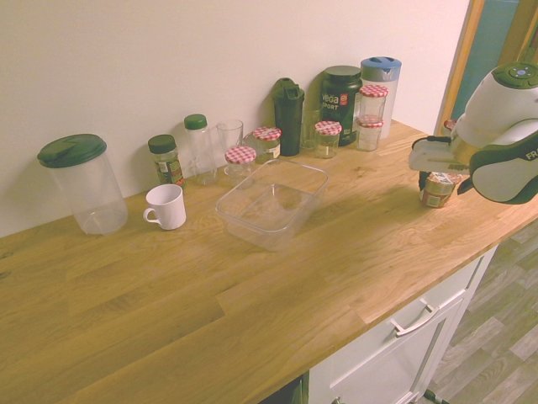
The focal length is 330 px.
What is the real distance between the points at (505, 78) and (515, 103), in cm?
4.0
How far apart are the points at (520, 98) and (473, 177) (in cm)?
12.6
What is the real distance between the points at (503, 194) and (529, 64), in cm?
19.8
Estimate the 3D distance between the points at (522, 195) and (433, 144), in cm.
21.5
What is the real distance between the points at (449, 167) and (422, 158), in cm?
6.3
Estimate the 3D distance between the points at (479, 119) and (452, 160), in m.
0.138
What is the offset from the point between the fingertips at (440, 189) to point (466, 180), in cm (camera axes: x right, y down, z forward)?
3.5, -1.9, -4.2
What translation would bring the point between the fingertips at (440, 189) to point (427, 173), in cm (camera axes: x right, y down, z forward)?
-6.2, -3.3, -6.3
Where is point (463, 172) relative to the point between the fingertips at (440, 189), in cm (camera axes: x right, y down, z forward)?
-0.6, -3.1, -10.2
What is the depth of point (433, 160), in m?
0.675
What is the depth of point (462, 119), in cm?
58.2
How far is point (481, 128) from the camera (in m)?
0.545
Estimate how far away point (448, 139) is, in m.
0.633
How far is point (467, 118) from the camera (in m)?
0.558
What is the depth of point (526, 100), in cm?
48.0
